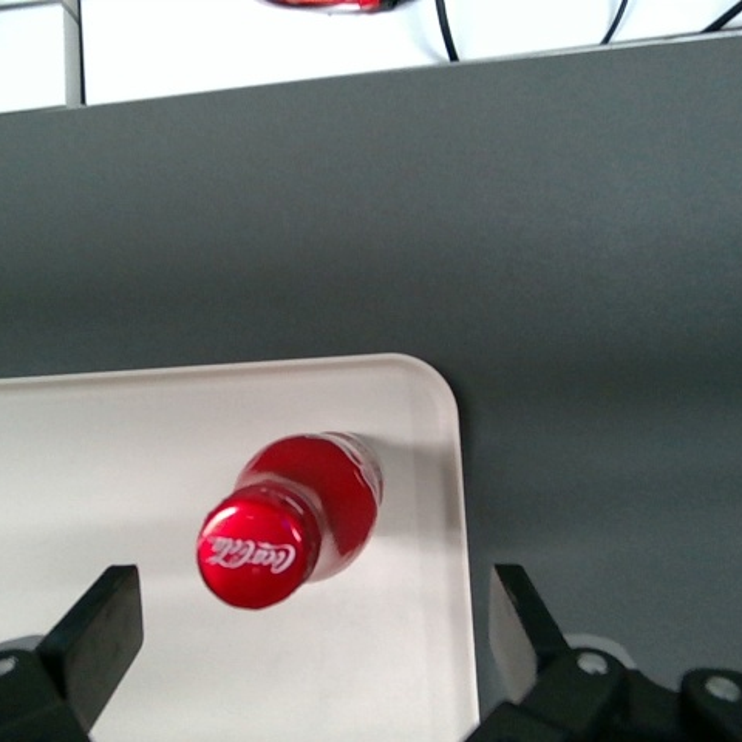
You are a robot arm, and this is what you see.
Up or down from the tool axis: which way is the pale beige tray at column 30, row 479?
Shift down.
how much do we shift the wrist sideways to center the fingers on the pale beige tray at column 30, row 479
Best guess: 167 millimetres left.
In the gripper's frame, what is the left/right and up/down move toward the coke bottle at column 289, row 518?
Shift it 4 millimetres left and 19 millimetres up.
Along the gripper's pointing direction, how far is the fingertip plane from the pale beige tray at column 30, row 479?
Roughly 171 millimetres ahead of the tips.
